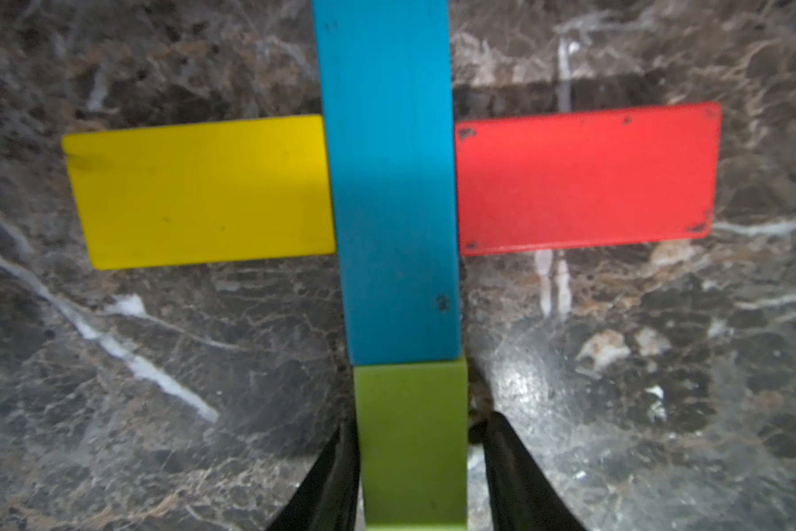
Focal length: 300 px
<question>how far to the yellow block at <198, 192> from gripper tips in each direction
[inches] Just the number. Count left and down and forward as positive.</question>
<answer>+2.0, -2.7, +0.2</answer>
<question>Camera-to-red block at <584, 179> range, in inches? Just the number.</question>
<answer>2.7</answer>
<question>Is the robot's tool lined up with the red block at <584, 179>, allowing 1 inch of error?</question>
<answer>no</answer>
<question>How far do the arm's fingertips sit from the green block at <411, 459>, in inches? Just the number.</question>
<answer>0.6</answer>
<question>To center the long blue stem at <392, 183> on the gripper's axis, what sideways and vertical motion is required, in inches? Just the number. Count left and down as positive.</question>
<answer>+0.2, -2.8</answer>
